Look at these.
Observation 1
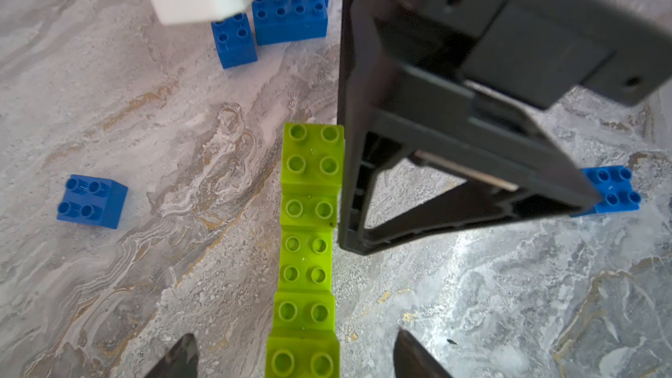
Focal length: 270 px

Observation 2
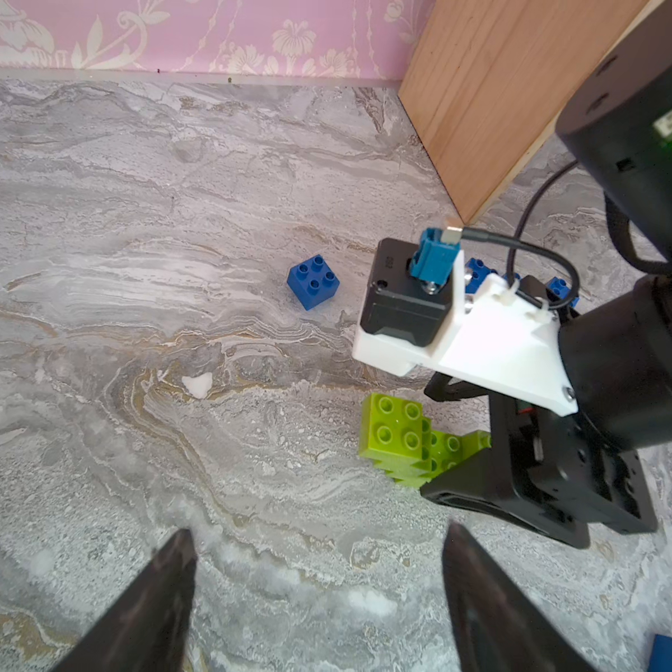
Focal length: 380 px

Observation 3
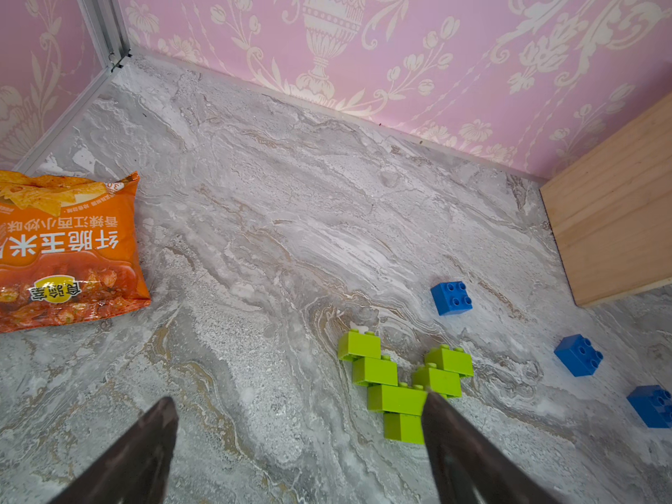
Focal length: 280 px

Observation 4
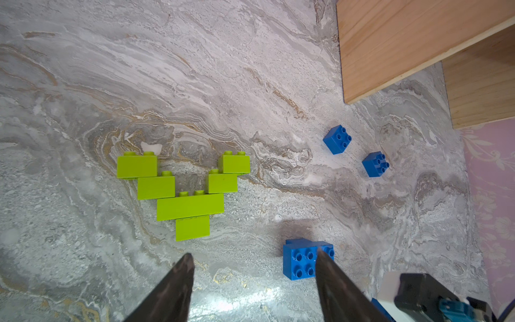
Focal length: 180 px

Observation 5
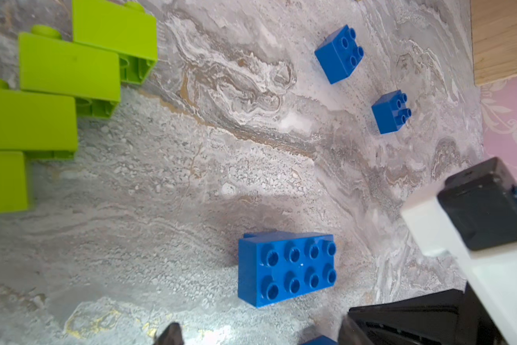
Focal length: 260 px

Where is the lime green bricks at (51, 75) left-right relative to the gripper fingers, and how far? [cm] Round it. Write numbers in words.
Left by eight centimetres.

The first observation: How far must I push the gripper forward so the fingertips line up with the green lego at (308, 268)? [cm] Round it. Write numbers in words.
Five centimetres.

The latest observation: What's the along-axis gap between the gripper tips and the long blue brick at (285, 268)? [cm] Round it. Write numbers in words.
Five centimetres.

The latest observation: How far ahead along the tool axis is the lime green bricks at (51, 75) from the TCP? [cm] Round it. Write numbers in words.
Four centimetres.

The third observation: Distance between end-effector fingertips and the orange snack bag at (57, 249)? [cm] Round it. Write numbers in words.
Twenty-five centimetres.

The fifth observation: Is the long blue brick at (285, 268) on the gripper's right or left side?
Right.

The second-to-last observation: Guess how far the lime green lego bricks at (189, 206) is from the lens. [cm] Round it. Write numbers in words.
Eighteen centimetres.

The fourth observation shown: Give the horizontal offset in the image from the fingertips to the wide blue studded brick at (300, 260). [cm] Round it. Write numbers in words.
Right by five centimetres.

